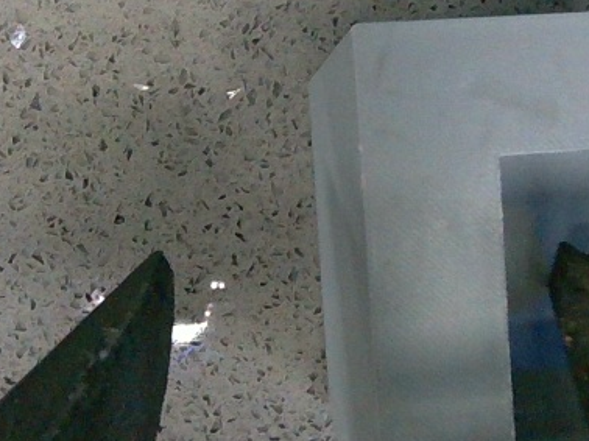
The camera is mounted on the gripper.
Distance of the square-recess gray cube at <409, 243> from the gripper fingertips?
17mm
